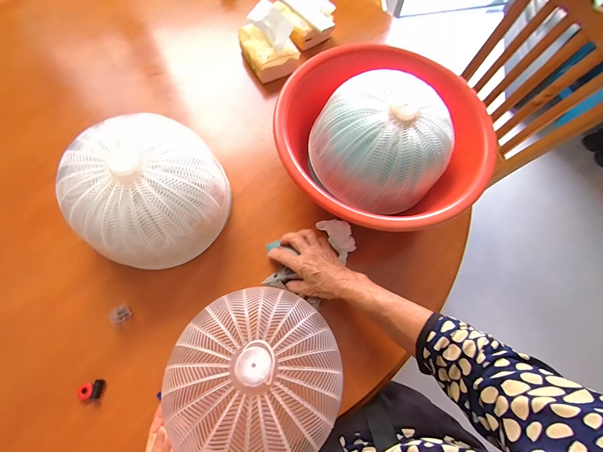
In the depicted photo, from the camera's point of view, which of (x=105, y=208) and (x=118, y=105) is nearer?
(x=105, y=208)

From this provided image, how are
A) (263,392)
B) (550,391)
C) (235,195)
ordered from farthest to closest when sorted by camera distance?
(235,195) > (263,392) > (550,391)

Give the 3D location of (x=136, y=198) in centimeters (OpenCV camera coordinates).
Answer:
(-22.5, -3.7, 38.9)

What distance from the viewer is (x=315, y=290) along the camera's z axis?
0.418 m

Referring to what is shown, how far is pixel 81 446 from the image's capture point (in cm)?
40.8

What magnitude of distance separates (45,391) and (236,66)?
799mm

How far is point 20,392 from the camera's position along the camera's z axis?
1.384ft

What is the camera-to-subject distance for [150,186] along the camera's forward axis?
0.395 metres

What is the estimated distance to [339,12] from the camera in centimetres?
79.8

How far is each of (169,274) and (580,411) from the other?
0.525 m

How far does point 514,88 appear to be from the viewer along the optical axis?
32.85 inches

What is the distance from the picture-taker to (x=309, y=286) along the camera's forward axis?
0.425 metres

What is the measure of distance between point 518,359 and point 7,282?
0.747m

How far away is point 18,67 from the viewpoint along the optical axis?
2.071ft

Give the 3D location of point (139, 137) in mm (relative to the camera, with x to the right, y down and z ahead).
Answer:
(-244, -133, 428)

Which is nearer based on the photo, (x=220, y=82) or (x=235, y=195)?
(x=235, y=195)

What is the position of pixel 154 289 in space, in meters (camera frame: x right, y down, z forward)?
(-0.252, 0.109, 0.488)

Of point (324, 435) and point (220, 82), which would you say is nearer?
point (324, 435)

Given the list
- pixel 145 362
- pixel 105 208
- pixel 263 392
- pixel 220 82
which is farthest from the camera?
pixel 220 82

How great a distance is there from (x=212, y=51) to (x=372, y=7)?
0.454 meters

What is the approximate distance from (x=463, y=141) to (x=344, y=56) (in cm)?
26.0

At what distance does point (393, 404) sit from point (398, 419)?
0.046 m

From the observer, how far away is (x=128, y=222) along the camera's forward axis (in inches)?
15.29
